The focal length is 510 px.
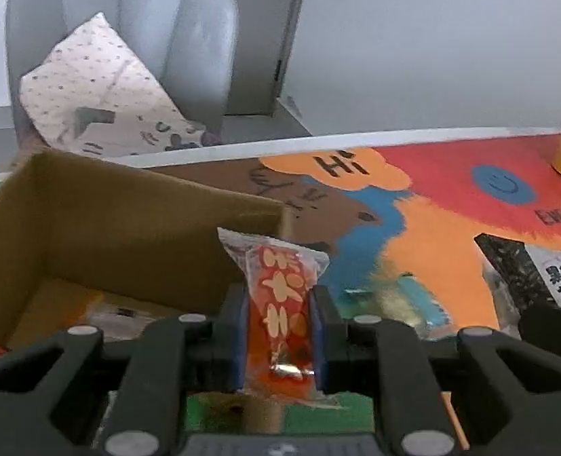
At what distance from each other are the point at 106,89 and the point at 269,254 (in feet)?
2.800

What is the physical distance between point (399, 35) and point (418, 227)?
1225 mm

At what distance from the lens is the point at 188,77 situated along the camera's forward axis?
100.0cm

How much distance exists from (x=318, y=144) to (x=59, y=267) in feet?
1.150

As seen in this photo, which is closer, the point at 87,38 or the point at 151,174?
the point at 151,174

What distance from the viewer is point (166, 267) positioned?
29.9 cm

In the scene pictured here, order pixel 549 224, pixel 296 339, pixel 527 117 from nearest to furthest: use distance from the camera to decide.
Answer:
1. pixel 296 339
2. pixel 549 224
3. pixel 527 117

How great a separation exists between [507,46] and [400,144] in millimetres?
785

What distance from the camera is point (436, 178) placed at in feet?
1.869

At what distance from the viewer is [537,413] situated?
65 mm

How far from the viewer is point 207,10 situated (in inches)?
37.26

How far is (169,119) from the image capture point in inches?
38.49

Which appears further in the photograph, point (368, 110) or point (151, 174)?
point (368, 110)

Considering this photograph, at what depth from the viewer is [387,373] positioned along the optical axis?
0.276ft

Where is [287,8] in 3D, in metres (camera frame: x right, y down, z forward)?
(0.029, -0.920, 1.992)

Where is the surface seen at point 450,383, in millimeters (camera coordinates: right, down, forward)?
(34, 32, 96)

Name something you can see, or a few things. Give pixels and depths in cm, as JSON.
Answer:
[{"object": "open cardboard box", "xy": [28, 212], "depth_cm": 27.0}, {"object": "grey armchair", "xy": [123, 22], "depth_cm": 93.7}, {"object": "orange snack packet", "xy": [279, 307], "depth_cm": 14.0}]

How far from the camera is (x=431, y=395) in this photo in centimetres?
7.5
